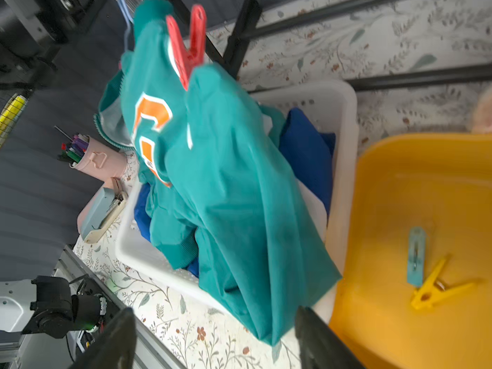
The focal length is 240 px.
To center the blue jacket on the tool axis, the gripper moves 86 mm to the right and 6 mm up.
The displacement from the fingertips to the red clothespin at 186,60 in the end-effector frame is 27 mm to the left, 87 mm up and 138 mm forward.
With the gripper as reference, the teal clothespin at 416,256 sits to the right.
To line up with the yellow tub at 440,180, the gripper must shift right.
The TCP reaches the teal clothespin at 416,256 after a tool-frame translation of 206 mm to the right, 86 mm down and 131 mm forward.
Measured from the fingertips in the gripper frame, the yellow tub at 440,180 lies 245 mm to the right, 25 mm down and 178 mm forward.
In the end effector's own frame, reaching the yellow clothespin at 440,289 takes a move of 218 mm to the right, 102 mm down and 106 mm forward.
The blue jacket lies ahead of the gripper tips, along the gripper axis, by 169 mm.
